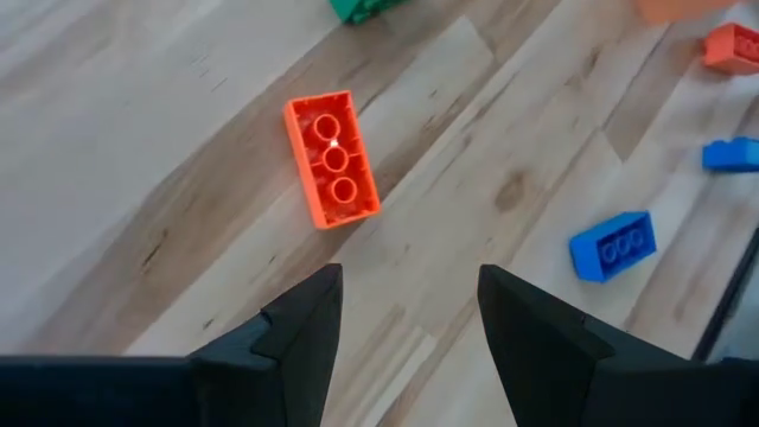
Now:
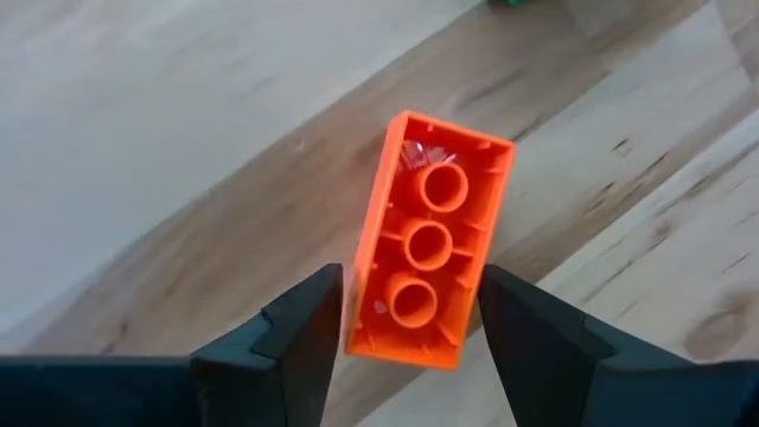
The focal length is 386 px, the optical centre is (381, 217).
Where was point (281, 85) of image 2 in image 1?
[237, 80]
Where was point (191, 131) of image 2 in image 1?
[188, 111]
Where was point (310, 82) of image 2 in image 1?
[253, 77]
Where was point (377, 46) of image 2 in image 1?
[287, 54]
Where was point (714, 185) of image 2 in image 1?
[489, 111]
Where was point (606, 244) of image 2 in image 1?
[438, 150]
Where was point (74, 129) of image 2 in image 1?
[117, 117]
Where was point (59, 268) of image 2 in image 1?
[118, 202]
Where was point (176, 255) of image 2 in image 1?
[189, 185]
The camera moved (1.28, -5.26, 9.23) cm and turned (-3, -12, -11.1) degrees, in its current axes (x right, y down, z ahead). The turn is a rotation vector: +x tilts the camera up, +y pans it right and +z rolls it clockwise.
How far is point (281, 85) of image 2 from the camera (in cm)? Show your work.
In image 1: (237, 80)
Lens distortion: small
Corrected for the turn = (237, 80) rotated by (3, 12, 11.1) degrees = (351, 47)
Disparity in x = 351 - 281 = 70 px
Pixels from centre = 351 - 381 = -30 px
Depth = (focal length · move right - pixels from centre · move ahead) / disparity = (386 · 1.28 - (-30) · 9.23) / 70 = (494.08 - (-276.9)) / 70 = 770.98 / 70 = 11.0 cm
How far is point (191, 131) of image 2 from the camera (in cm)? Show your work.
In image 1: (188, 111)
Lens distortion: small
Corrected for the turn = (188, 111) rotated by (3, 12, 11.1) degrees = (302, 71)
Disparity in x = 302 - 191 = 111 px
Pixels from centre = 302 - 381 = -79 px
Depth = (focal length · move right - pixels from centre · move ahead) / disparity = (386 · 1.28 - (-79) · 9.23) / 111 = (494.08 - (-729.17)) / 111 = 1223.25 / 111 = 11.0 cm
